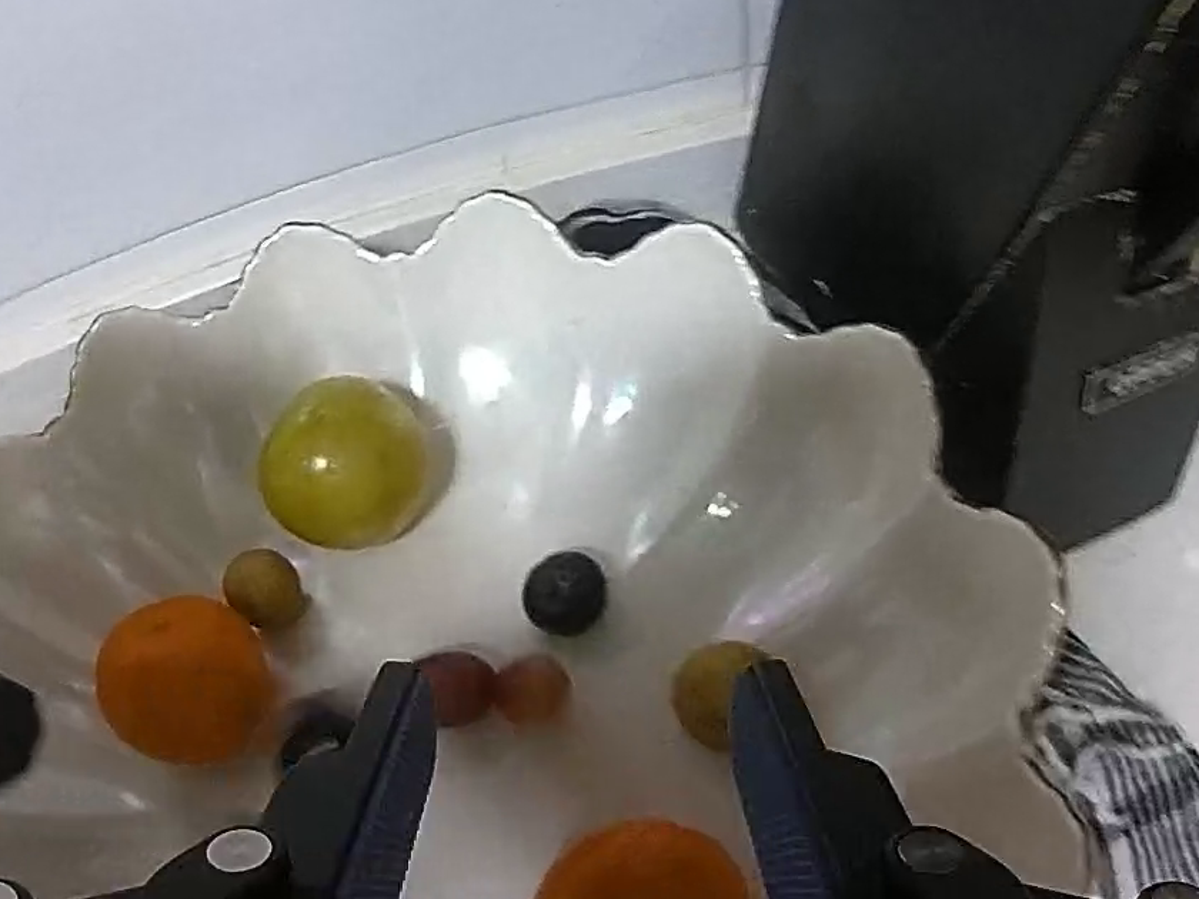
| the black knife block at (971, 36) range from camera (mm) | 143 |
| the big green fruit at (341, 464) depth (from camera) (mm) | 223 |
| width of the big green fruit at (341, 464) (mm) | 46 |
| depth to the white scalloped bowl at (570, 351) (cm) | 24.5 |
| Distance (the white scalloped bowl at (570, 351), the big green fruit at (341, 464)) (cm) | 7.0 |
